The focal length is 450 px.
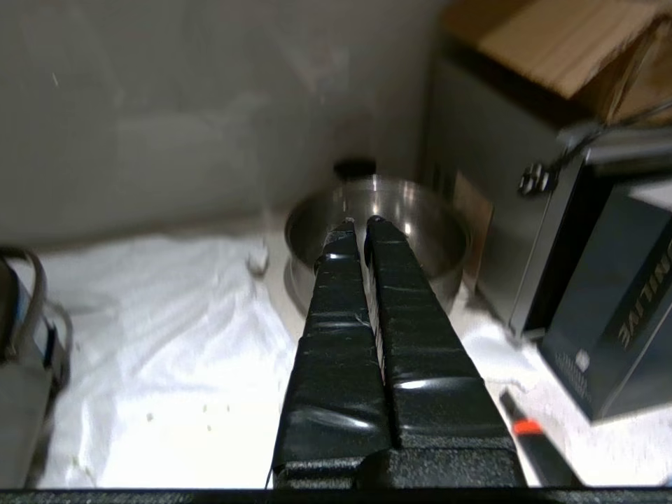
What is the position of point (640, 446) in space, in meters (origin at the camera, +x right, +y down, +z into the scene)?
(0.318, 0.203, 0.471)

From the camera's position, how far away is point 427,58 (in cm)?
67.3

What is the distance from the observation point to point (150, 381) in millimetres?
515

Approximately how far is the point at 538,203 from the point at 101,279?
1.876 feet

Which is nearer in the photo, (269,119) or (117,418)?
(117,418)

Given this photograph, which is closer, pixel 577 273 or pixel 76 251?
pixel 577 273

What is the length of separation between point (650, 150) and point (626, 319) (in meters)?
0.156

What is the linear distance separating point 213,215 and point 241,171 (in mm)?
95

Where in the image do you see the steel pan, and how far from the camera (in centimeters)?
[429, 224], 64.8 centimeters

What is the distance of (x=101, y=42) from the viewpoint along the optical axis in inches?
22.10

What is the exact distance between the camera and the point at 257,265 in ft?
2.139

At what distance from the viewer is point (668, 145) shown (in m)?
0.408

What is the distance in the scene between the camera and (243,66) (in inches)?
24.48

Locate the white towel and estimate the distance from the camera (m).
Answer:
[162,316], 0.582 m

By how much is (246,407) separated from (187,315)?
0.160 metres

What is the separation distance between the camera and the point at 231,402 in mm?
493

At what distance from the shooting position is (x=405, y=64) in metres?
0.671

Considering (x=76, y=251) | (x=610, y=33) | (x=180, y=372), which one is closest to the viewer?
(x=610, y=33)

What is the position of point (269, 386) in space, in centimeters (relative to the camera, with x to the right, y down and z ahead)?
(-7.5, 15.2, 50.8)
